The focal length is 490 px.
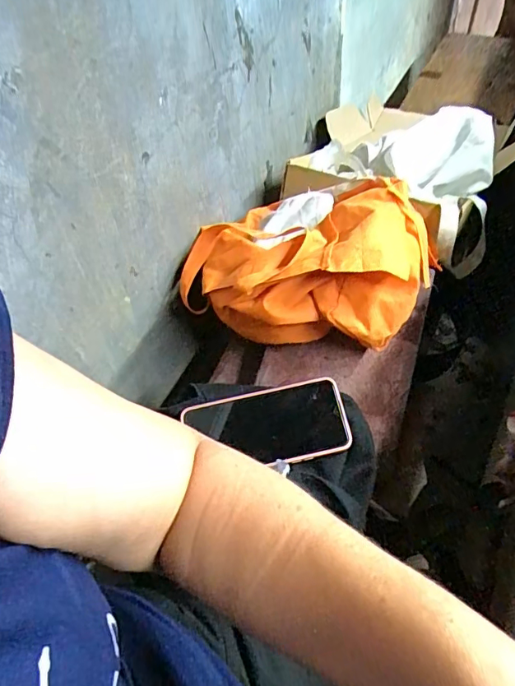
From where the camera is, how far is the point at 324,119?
3.034ft

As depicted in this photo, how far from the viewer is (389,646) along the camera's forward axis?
0.595 feet

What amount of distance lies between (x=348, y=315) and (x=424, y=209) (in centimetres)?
21.8

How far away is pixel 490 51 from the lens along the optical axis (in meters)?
1.29

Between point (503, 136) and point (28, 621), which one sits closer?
point (28, 621)

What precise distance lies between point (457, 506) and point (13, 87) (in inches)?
39.98

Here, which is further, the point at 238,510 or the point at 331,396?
the point at 331,396

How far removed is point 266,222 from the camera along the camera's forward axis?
659 mm

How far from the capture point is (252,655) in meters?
0.37

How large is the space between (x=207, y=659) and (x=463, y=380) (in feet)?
3.46

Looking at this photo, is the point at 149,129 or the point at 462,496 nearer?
the point at 149,129

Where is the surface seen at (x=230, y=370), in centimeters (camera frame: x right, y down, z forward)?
(-3.6, 3.7, 65.7)

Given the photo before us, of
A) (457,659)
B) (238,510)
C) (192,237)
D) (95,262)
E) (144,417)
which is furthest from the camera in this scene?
(192,237)

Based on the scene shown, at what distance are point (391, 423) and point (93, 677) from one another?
42.4 centimetres

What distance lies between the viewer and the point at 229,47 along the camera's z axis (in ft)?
1.96

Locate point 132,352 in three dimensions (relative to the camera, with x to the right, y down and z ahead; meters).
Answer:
(-0.165, 0.012, 0.643)

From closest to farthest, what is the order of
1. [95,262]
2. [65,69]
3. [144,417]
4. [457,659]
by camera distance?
[457,659]
[144,417]
[65,69]
[95,262]

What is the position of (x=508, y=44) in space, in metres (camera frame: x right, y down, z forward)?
(0.673, -0.804, 1.312)

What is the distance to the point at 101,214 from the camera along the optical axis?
515 millimetres

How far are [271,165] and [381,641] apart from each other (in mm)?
736

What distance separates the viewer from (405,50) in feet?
4.31

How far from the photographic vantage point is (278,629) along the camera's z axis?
0.738 ft

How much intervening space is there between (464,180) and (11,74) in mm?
616
